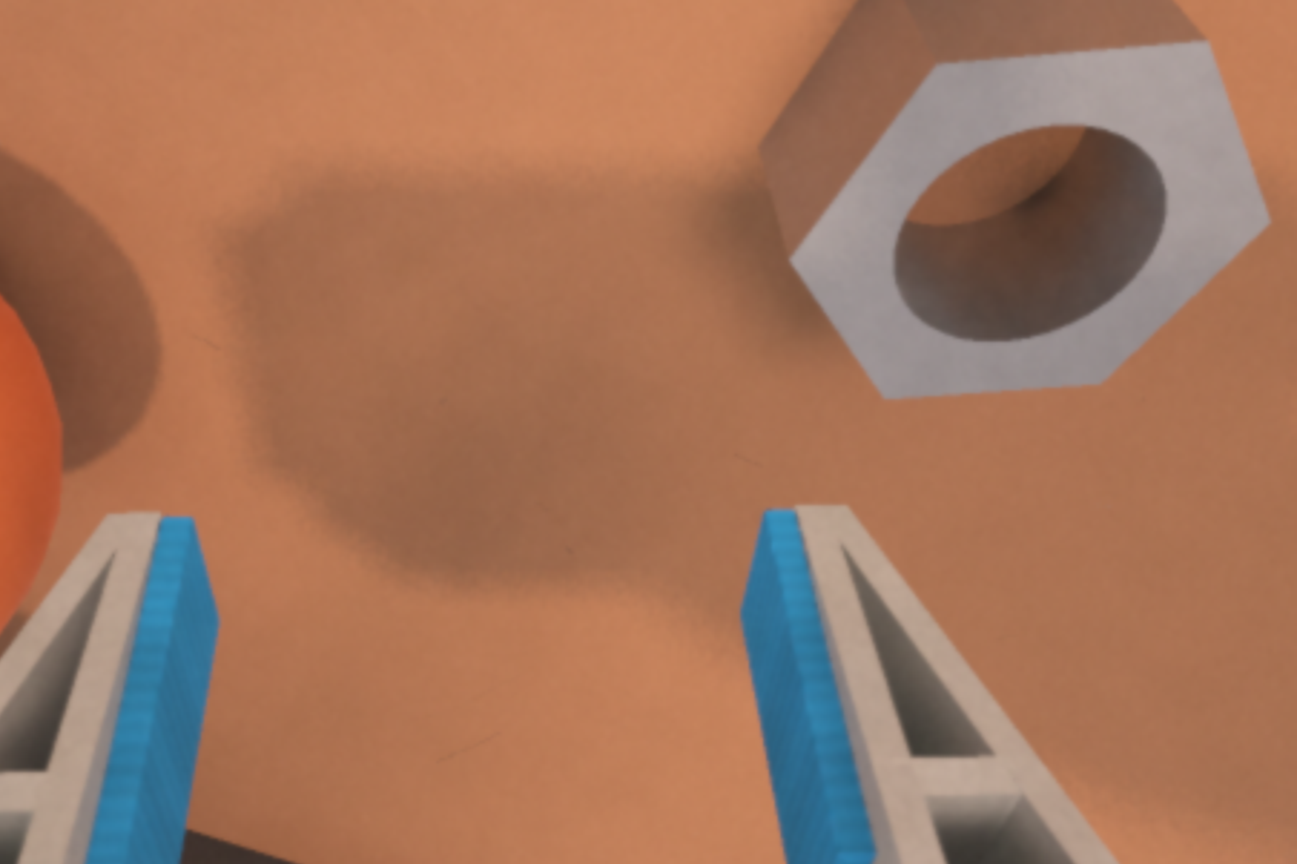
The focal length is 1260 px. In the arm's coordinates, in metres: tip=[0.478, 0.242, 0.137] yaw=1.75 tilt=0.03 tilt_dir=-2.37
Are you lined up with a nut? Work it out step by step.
Nut: pixel (1060, 245)
Going straight down, the gripper lands at: (485, 193)
Error right in the picture ≈ 0.060 m
Error up in the picture ≈ 0.000 m
Picture right, in the arm's axes = (cos(yaw), sin(yaw)) = (cos(1.75), sin(1.75)) = (-0.178, 0.984)
Picture up, in the arm's axes = (-sin(yaw), cos(yaw)) = (-0.984, -0.178)
Move = error right × picture right + error up × picture up = 0.060 × (-0.178, 0.984) + 0.000 × (-0.984, -0.178) = (-0.011, 0.059) m
Target = tip + move = (0.478, 0.242) + (-0.011, 0.059) = (0.467, 0.301) m
Length of the move = √((-0.011)² + 0.059²) = 0.060 m
Lined up (within 0.02 m)? 0.060 ≥ 0.02, so no
